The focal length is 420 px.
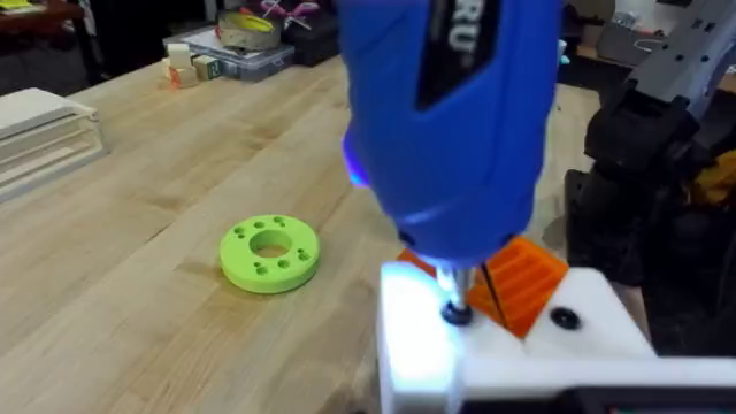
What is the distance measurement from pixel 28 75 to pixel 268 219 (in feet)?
10.246

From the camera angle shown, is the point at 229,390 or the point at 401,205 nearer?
the point at 401,205

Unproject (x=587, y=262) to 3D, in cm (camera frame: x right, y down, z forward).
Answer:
(21.9, 5.1, 41.3)

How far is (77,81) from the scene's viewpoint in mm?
2641

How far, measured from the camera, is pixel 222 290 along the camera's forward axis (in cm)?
35.2

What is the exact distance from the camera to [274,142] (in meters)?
0.558

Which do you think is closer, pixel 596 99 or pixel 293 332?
pixel 293 332

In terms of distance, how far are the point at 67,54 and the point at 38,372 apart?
3.453 meters

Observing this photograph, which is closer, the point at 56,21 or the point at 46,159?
the point at 46,159

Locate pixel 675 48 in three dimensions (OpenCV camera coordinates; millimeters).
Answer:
(273, -142, 368)

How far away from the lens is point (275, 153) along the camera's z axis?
0.534 metres

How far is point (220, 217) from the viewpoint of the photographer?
1.390 ft

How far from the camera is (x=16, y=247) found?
36.6 cm

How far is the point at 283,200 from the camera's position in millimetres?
457

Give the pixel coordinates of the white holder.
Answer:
(426, 344)

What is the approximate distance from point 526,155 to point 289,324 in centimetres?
28.0

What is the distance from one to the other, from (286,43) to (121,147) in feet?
1.274

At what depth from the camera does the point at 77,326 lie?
12.26 inches
